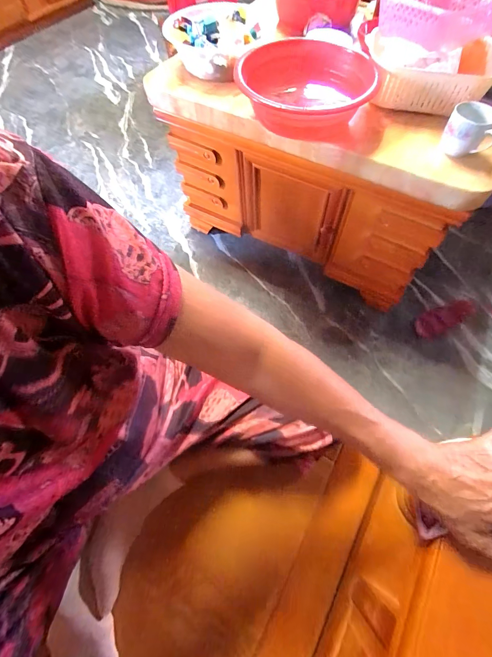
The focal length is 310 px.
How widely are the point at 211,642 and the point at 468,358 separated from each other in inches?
39.66

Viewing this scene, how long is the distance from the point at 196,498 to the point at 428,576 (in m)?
0.345

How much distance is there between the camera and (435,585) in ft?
1.027

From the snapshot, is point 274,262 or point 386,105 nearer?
point 386,105

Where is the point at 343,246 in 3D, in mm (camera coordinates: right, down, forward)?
(306, -264, 918)

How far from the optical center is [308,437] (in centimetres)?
47.1

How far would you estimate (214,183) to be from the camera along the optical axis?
1005mm

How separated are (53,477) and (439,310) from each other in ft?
3.807

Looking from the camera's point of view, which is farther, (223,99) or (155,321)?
(223,99)

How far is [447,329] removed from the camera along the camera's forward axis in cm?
102.6

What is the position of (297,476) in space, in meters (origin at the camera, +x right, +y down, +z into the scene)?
(0.090, 0.239, 0.550)

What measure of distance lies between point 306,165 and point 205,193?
0.472m

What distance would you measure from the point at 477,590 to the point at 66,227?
0.453m

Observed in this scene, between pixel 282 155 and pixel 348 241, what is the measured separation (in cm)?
32.4

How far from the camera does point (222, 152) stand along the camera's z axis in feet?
2.804

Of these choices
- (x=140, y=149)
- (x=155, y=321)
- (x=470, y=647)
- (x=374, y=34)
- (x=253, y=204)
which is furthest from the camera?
(x=140, y=149)

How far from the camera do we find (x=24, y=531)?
0.276m

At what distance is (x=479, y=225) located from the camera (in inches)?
56.32

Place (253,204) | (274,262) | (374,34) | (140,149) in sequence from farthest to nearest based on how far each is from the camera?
1. (140,149)
2. (274,262)
3. (253,204)
4. (374,34)

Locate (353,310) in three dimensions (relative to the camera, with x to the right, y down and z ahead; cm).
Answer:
(40.3, -7.9, 112.2)

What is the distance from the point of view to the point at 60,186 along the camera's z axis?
0.553ft

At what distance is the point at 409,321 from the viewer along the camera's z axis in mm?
1038

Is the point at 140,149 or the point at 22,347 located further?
the point at 140,149
